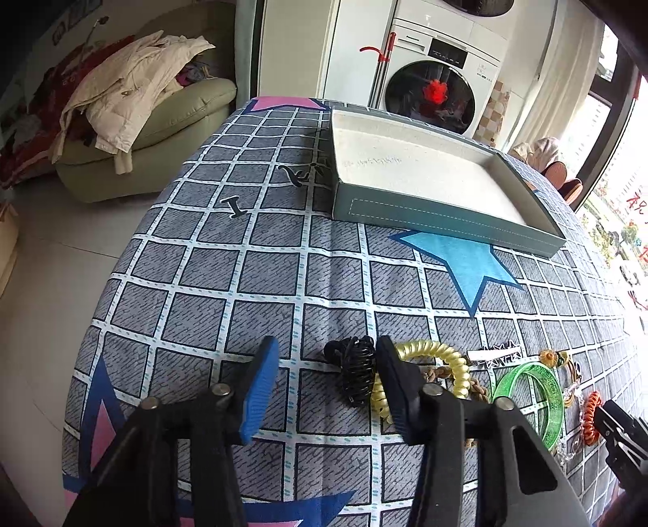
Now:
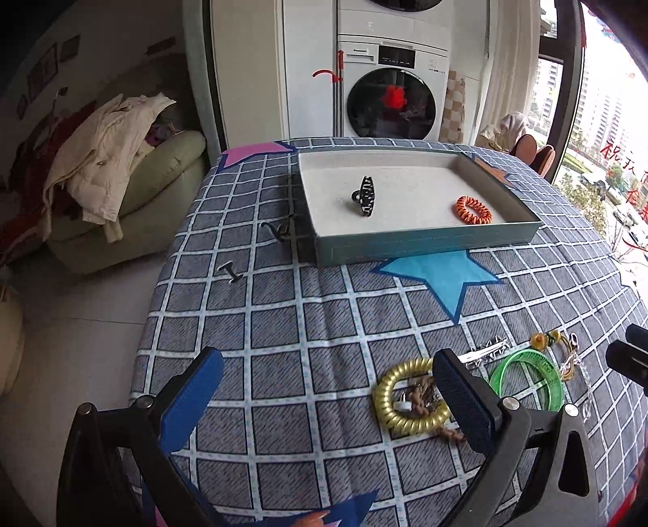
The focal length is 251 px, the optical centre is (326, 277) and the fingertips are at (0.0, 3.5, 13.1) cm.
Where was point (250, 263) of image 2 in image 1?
[257, 201]
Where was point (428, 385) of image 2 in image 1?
[435, 376]
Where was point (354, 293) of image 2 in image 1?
[368, 255]
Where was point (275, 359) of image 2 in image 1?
[262, 309]
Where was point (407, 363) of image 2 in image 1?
[416, 345]
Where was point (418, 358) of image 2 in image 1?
[428, 342]
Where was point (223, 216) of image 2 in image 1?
[240, 152]
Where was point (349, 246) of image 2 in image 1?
[372, 202]
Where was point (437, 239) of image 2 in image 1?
[465, 222]
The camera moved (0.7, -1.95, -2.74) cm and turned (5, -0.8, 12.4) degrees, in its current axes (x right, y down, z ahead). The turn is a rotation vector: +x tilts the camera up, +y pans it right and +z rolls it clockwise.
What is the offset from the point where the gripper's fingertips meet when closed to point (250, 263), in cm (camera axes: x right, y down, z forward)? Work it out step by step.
Same point in image 1: (257, 201)
Lens distortion: too large to triangulate
Depth ≈ 23.2 cm
Right of the camera ≈ -7.3 cm
Down from the camera ≈ -1.3 cm
From the fingertips = (right, down, depth) − fingertips = (-7.3, -1.3, 23.2) − (0.0, 3.5, 13.1) = (-7.3, -4.8, 10.1) cm
Between the fingers? no
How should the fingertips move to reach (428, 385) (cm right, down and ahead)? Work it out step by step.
Same point in image 1: (435, 376)
Lens distortion: noticeable, but triangulation still works here
With the camera's turn undone = (435, 376) rotated by (-5, 0.8, -12.4) degrees = (465, 375)
Parallax in x = 465 − 428 = 37 px
Pixels from centre = 465 − 326 = 139 px
Depth = (focal length × move right − pixels from centre × move ahead) ÷ parallax = (251 × 0.7 − 139 × (-2.74)) ÷ 37 = (175.7 − (-380.86)) ÷ 37 = 556.56 ÷ 37 = 15.0 cm
Right of the camera ≈ 7.0 cm
Down from the camera ≈ 7.4 cm
From the fingertips = (right, down, depth) − fingertips = (7.0, 7.4, 15.0) − (0.0, 3.5, 13.1) = (7.0, 3.9, 1.9) cm
Between the fingers? no
